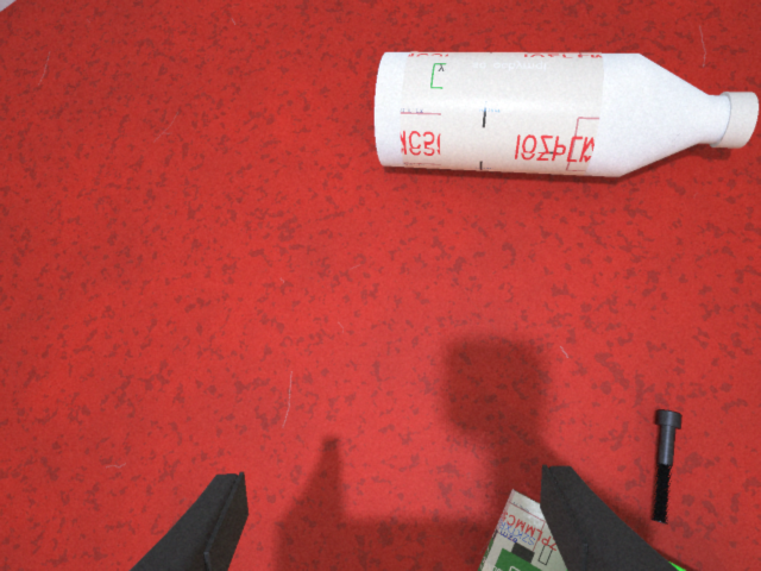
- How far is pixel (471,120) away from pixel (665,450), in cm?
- 20.4 centimeters
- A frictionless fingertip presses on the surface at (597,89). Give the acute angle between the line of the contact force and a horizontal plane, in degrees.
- 78 deg
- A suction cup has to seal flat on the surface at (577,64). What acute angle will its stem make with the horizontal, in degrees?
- 74 deg
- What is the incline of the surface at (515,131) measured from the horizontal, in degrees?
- 51 deg
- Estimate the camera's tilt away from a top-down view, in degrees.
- 20 deg
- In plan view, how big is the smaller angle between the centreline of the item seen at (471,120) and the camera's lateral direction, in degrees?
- 8 deg
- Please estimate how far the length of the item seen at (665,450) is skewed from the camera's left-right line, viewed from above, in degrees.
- 76 deg
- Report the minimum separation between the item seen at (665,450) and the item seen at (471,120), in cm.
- 13.3 centimeters
